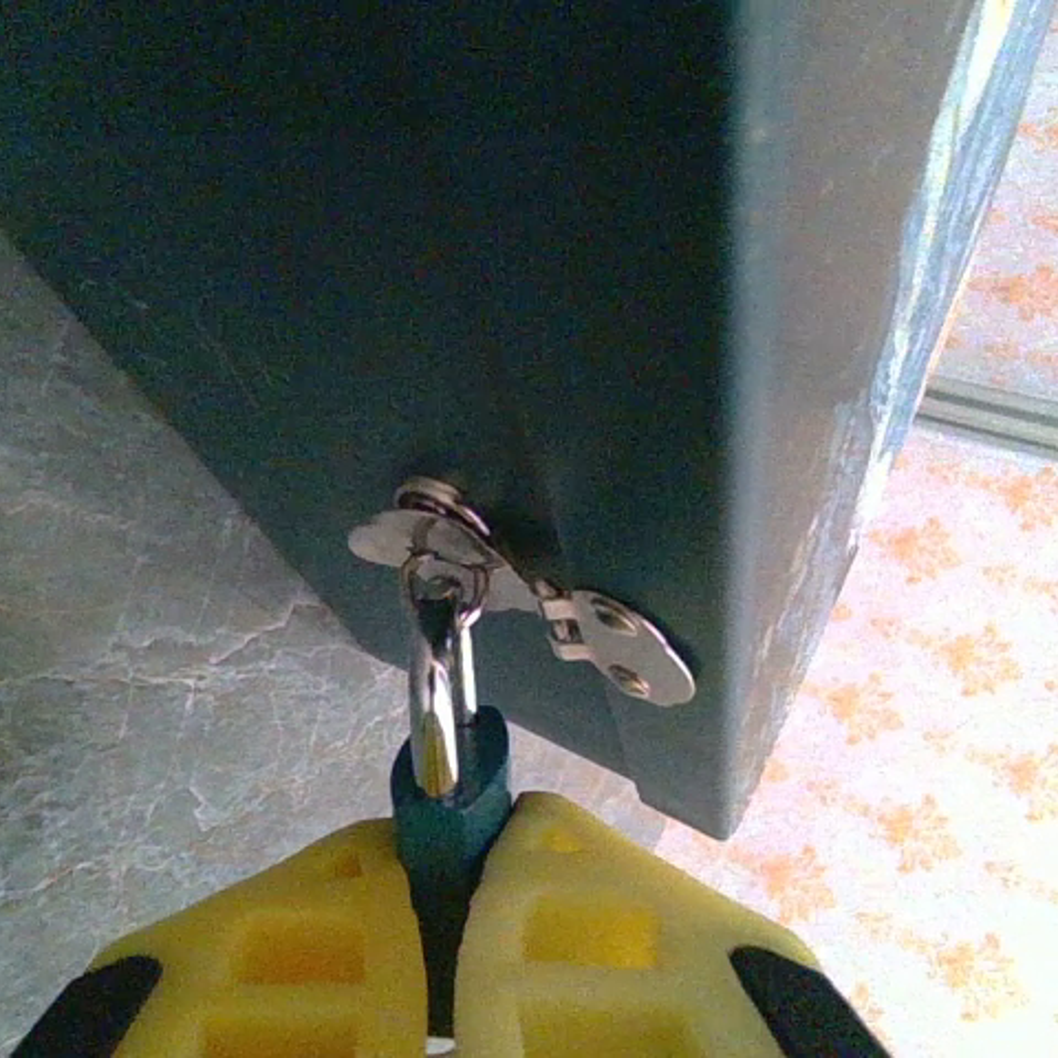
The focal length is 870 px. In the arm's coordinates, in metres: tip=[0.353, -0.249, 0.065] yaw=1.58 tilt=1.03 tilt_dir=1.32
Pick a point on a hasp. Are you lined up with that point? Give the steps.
Hasp: at (589, 631)
Where the gripper would land if lowered straight down: (115, 665)
Gap right in the image ≈ 0.017 m
Gap up in the image ≈ 0.023 m
Image right, in the arm's axes = (cos(yaw), sin(yaw)) = (cos(1.58), sin(1.58)) = (-0.009, 1.000)
Image up, in the arm's axes = (-sin(yaw), cos(yaw)) = (-1.000, -0.009)
Move = gap right × image right + gap up × image up = 0.017 × (-0.009, 1.000) + 0.023 × (-1.000, -0.009) = (-0.023, 0.017) m
Target = tip + move = (0.353, -0.249) + (-0.023, 0.017) = (0.330, -0.232) m
Distance to move = √((-0.023)² + 0.017²) = 0.029 m
Lined up (within 0.02 m)? 0.029 ≥ 0.02, so no
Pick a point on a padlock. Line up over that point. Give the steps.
Padlock: at (450, 801)
Where the gripper would land if lowered straight down: (115, 665)
Gap right in the image ≈ -0.005 m, after correcting for the viewing angle (in raw pixels, the point is right of the landing spot)
Gap up in the image ≈ 0.018 m, after correcting for the viewing angle (in raw pixels, the point is below the landing spot)
Image right, in the arm's axes = (cos(yaw), sin(yaw)) = (cos(1.58), sin(1.58)) = (-0.009, 1.000)
Image up, in the arm's axes = (-sin(yaw), cos(yaw)) = (-1.000, -0.009)
Move = gap right × image right + gap up × image up = -0.005 × (-0.009, 1.000) + 0.018 × (-1.000, -0.009) = (-0.018, -0.005) m
Target = tip + move = (0.353, -0.249) + (-0.018, -0.005) = (0.335, -0.254) m
Distance to move = √((-0.018)² + (-0.005)²) = 0.019 m
Lined up before the move (within 0.02 m)? 0.019 < 0.02, so yes
